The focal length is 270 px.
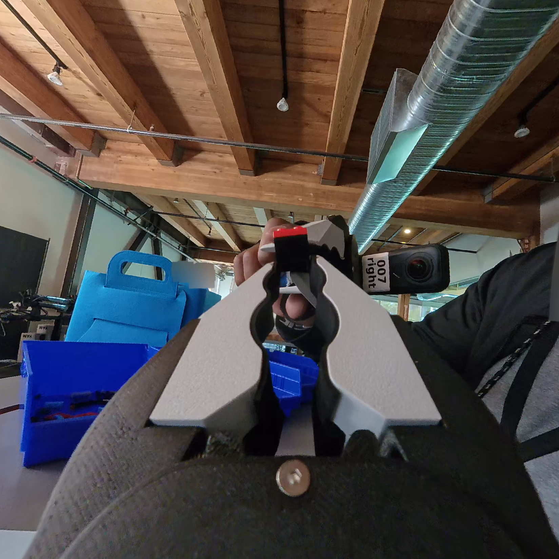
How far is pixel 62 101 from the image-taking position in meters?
3.837

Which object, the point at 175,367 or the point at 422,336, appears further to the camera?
the point at 422,336

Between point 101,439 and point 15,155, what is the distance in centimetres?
545.6

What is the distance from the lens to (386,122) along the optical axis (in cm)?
198.9

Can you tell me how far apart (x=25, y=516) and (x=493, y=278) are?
58.3 centimetres

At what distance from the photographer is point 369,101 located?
293.1 centimetres

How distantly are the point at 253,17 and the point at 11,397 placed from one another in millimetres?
2997

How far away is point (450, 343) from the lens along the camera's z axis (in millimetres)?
385

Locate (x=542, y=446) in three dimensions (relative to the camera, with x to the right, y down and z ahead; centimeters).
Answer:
(21.8, 13.8, 20.8)

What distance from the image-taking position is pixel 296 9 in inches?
88.23

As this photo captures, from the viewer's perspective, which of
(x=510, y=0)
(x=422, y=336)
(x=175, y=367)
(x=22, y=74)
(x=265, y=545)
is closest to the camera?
(x=265, y=545)

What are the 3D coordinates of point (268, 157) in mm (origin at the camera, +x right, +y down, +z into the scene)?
(-144, -1823, 4248)

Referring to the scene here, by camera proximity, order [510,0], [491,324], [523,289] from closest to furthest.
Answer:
[523,289], [491,324], [510,0]

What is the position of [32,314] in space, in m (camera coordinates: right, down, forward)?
(-2.629, 0.386, 3.061)

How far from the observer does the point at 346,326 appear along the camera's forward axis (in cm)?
8.9

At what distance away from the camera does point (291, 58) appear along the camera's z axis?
264.8cm

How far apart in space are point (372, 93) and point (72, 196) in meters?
4.841

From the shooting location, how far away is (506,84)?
2.142 metres

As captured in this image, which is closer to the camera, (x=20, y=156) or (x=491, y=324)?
(x=491, y=324)

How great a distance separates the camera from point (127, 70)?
312.5cm

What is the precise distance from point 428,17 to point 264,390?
306.6 cm

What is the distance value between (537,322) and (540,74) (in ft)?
11.055

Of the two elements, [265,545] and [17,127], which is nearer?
[265,545]
